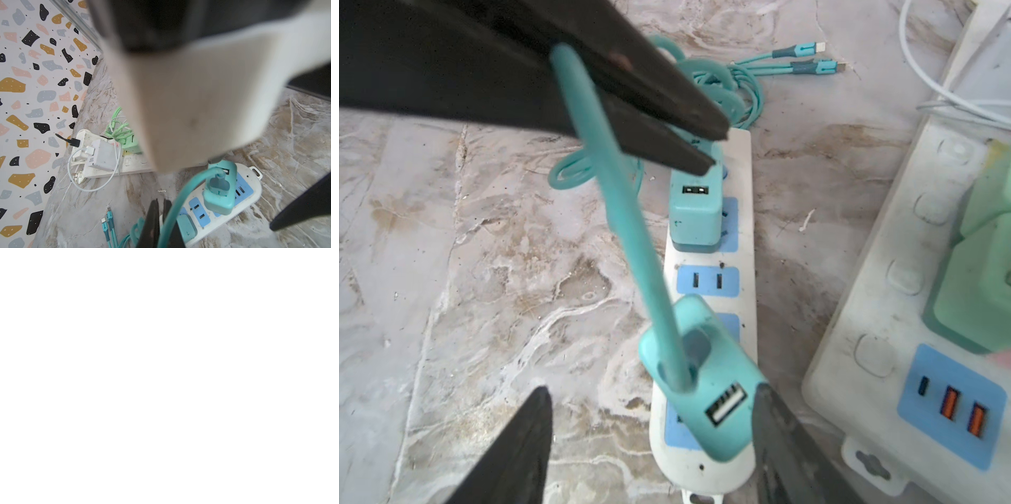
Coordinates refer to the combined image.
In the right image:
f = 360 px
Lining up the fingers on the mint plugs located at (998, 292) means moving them 4.9 inches to the right and 0.1 inches up.
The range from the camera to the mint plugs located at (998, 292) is 5.0 inches.
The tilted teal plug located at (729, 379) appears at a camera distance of 4.0 inches.
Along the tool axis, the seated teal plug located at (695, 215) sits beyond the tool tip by 3.4 inches.
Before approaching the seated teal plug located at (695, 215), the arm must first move 0.8 inches to the right and 0.2 inches up.
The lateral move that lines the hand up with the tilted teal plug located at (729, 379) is 0.9 inches to the right.
